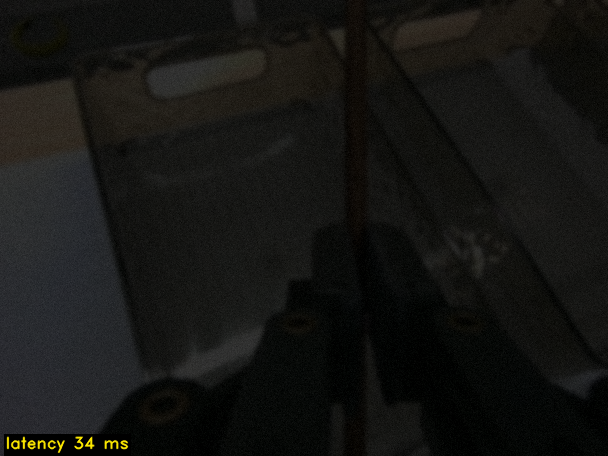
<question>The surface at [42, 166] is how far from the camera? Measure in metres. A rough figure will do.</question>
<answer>0.29 meters</answer>
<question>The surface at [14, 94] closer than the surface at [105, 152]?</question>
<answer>No</answer>
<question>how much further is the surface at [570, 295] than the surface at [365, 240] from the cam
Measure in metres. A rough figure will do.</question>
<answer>0.17 meters</answer>
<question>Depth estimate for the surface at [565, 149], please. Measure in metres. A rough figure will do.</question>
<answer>0.33 meters</answer>
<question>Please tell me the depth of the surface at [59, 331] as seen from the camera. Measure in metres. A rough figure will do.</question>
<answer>0.24 meters</answer>
